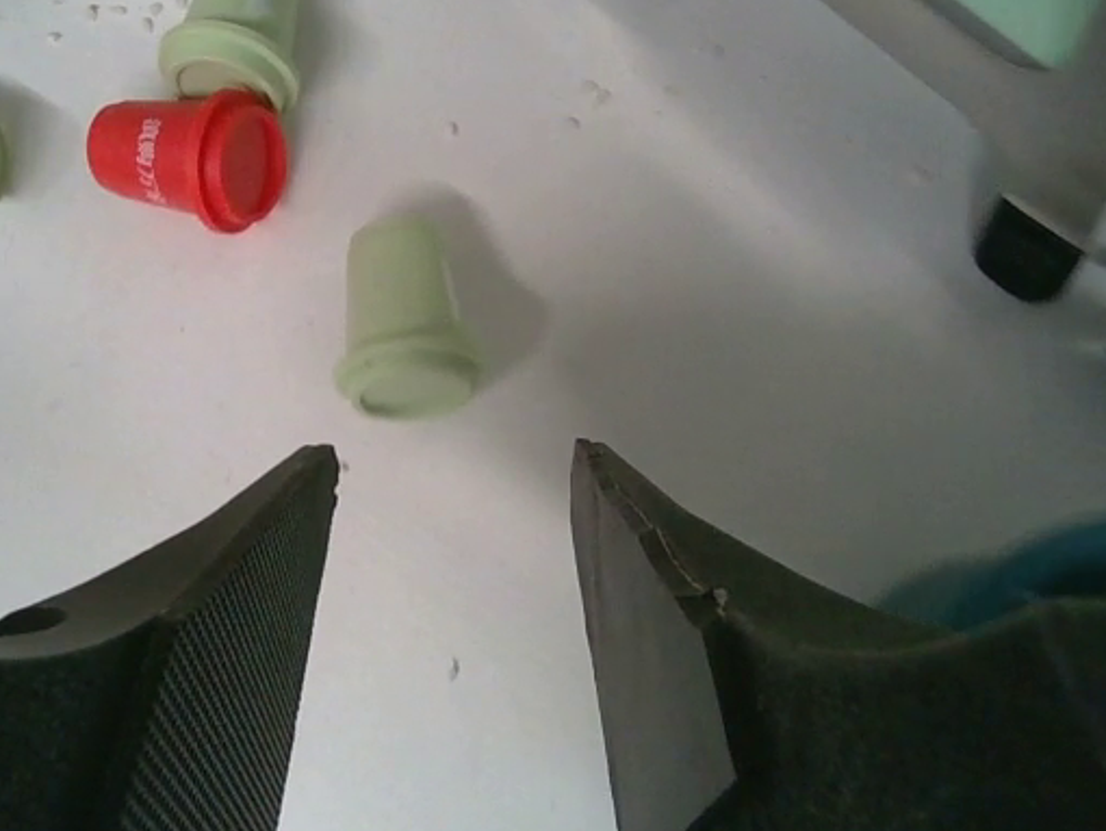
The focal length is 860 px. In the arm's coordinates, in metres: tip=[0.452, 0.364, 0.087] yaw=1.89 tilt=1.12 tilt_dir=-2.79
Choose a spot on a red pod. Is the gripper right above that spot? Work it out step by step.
Red pod: at (209, 155)
Where the gripper would land: (451, 501)
Error right in the picture ≈ -0.056 m
Error up in the picture ≈ 0.080 m
Picture right, in the arm's axes = (cos(yaw), sin(yaw)) = (cos(1.89), sin(1.89)) = (-0.314, 0.949)
Picture up, in the arm's axes = (-sin(yaw), cos(yaw)) = (-0.949, -0.314)
Move = error right · picture right + error up · picture up = -0.056 · (-0.314, 0.949) + 0.080 · (-0.949, -0.314) = (-0.058, -0.078) m
Goal = tip + move = (0.452, 0.364) + (-0.058, -0.078) = (0.394, 0.286) m
Distance to move = √((-0.058)² + (-0.078)²) = 0.097 m
Lined up (within 0.02 m)? 0.097 ≥ 0.02, so no
